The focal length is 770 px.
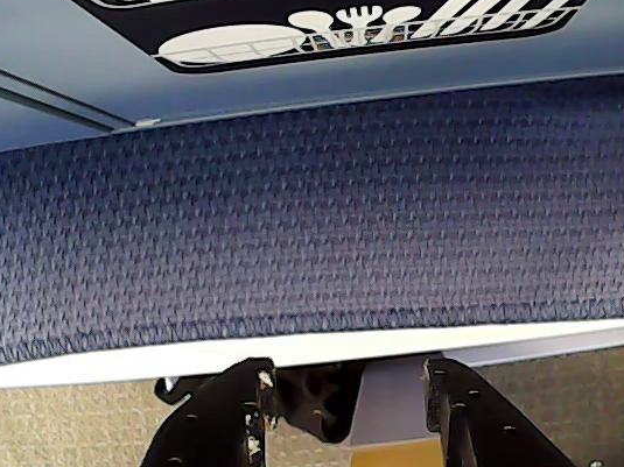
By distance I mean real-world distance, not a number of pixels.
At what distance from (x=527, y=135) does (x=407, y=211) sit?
0.04 m

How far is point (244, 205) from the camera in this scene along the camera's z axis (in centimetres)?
20.9

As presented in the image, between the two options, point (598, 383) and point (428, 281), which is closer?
point (428, 281)

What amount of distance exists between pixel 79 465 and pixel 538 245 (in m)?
0.62

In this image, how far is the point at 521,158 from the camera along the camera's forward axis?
20.3 cm

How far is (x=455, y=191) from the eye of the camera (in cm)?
20.5

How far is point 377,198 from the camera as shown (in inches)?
8.13

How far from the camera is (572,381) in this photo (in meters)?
0.68

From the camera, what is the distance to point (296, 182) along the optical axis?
0.681 feet

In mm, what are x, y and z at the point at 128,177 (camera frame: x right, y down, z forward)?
(-50, -15, 210)

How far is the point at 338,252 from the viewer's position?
8.22 inches

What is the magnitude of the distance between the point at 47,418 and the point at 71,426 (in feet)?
0.08

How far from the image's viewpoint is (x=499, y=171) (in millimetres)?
204

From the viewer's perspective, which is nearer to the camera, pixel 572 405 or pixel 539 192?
pixel 539 192

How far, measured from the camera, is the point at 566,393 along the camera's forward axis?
0.68 m

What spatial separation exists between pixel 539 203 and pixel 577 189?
11 millimetres

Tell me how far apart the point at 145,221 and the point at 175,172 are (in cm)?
1.6

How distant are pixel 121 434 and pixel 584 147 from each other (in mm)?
602

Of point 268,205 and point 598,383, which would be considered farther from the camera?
point 598,383

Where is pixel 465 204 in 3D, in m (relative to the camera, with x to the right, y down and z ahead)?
(0.042, -0.008, 0.205)

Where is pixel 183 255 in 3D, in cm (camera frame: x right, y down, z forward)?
(-3.5, 0.6, 21.2)
